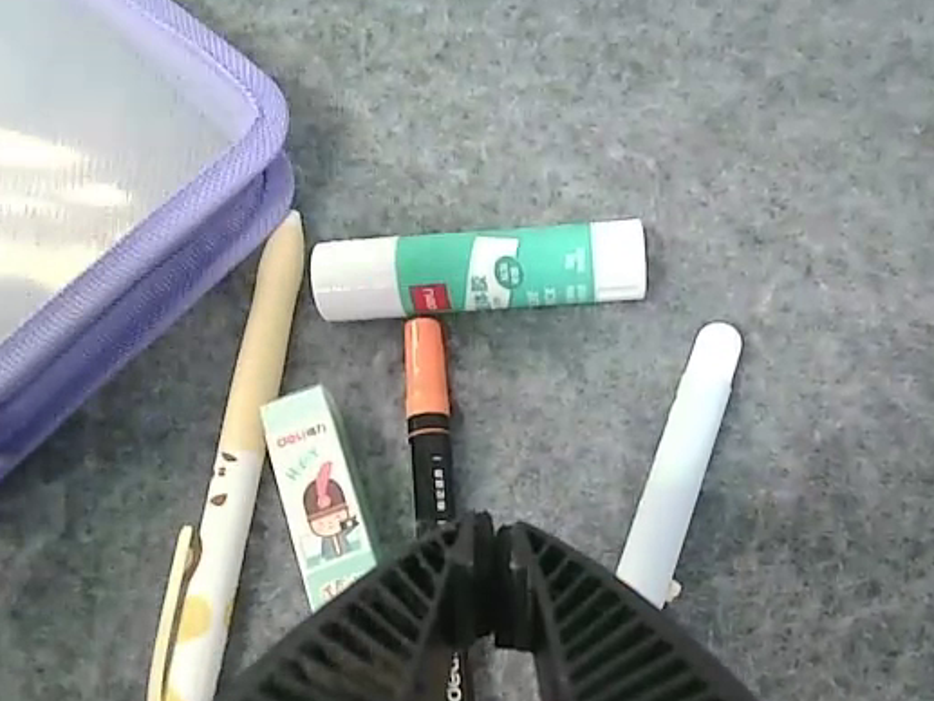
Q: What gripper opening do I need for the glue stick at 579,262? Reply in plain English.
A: The width across the glue stick at 579,262 works out to 1.9cm.
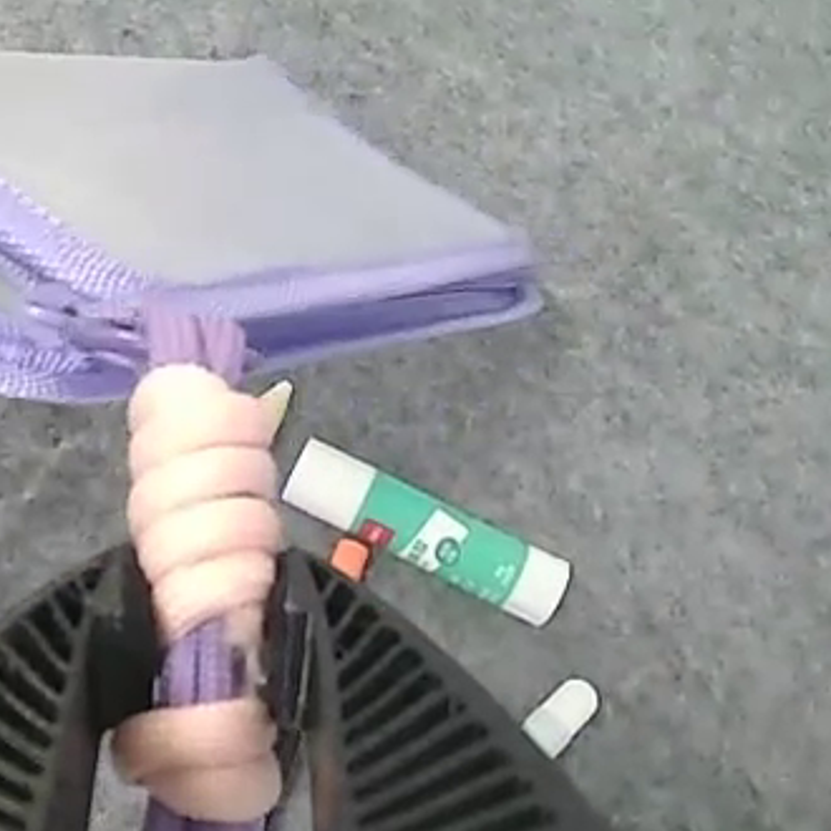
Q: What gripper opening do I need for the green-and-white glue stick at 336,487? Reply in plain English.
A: The width across the green-and-white glue stick at 336,487 works out to 1.9cm.
